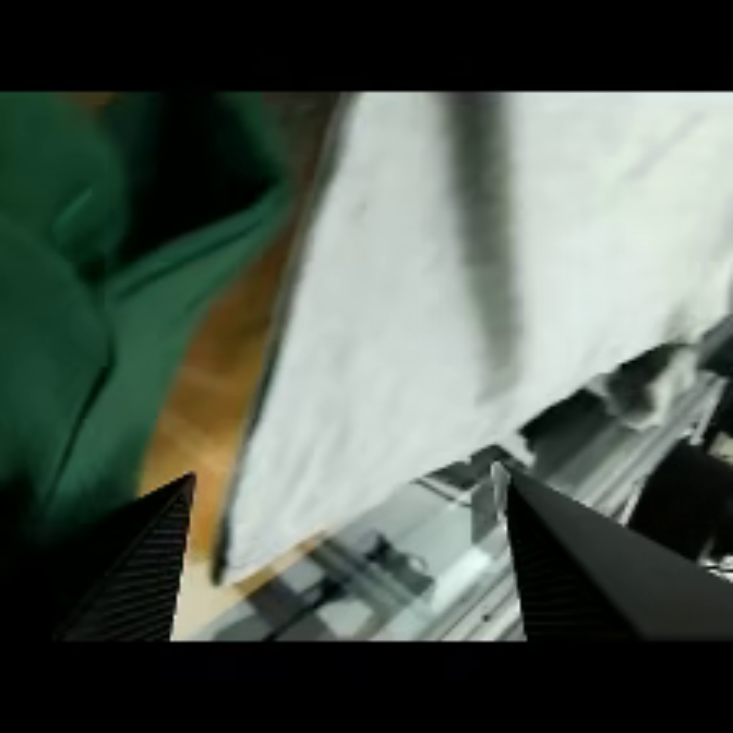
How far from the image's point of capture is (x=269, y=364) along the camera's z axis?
0.760 ft

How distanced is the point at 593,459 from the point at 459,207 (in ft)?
1.296

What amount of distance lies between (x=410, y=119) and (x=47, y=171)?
0.110 meters

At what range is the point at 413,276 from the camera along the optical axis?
264mm

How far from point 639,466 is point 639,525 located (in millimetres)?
80

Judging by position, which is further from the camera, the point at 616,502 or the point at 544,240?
the point at 616,502

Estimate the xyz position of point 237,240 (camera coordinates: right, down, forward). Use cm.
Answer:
(-2.4, -3.2, 18.2)

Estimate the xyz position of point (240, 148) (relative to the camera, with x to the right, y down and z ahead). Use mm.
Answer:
(-22, -50, 172)

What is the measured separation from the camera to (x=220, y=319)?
0.205 m

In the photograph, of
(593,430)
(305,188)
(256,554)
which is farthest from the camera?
(593,430)

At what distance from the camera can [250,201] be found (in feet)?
0.598

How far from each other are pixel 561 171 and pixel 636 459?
469 millimetres

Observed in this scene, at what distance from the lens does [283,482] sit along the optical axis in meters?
0.271

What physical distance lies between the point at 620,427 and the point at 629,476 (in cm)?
9.9

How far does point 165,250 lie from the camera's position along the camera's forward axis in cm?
16.8

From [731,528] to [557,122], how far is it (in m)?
0.555

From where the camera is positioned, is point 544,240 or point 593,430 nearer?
point 544,240

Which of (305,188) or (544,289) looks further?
(544,289)

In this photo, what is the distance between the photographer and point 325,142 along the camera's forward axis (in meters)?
0.196

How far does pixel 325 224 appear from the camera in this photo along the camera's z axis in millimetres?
214

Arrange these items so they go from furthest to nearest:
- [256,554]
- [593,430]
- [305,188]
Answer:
[593,430] > [256,554] > [305,188]

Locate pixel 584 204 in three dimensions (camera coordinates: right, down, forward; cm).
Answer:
(10.3, -7.4, 33.5)

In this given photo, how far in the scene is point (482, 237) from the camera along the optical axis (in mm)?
284
